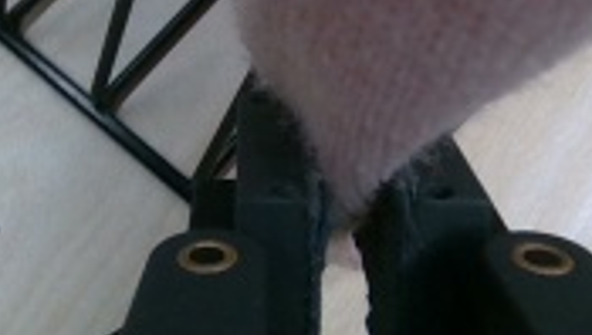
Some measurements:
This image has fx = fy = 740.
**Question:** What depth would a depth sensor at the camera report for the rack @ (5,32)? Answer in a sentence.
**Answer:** The depth is 178 millimeters.

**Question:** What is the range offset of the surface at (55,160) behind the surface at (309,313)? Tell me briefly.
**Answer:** Around 93 millimeters deeper.

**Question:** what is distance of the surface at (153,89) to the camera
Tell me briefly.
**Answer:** Roughly 182 millimeters.

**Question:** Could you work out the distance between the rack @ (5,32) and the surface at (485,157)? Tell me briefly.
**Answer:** ~124 millimeters

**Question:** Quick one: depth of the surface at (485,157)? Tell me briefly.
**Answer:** Approximately 186 millimeters.

